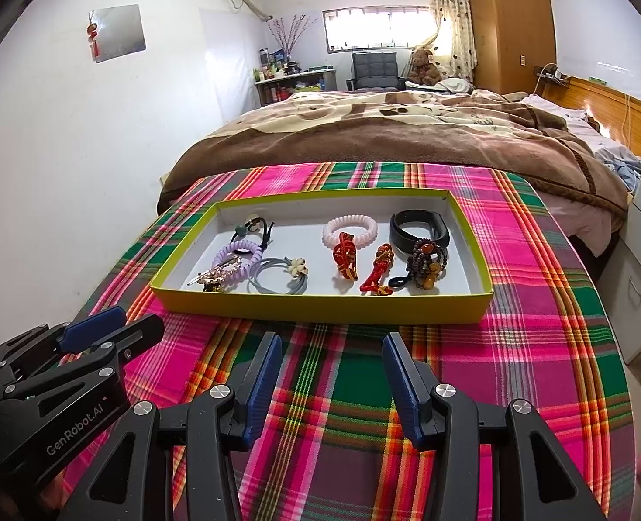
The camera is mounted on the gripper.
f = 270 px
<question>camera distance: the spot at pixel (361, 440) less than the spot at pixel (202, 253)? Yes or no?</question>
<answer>Yes.</answer>
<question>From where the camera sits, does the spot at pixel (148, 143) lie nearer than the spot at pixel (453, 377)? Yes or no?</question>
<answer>No.</answer>
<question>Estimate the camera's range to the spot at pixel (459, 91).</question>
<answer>Approx. 187.4 cm.</answer>
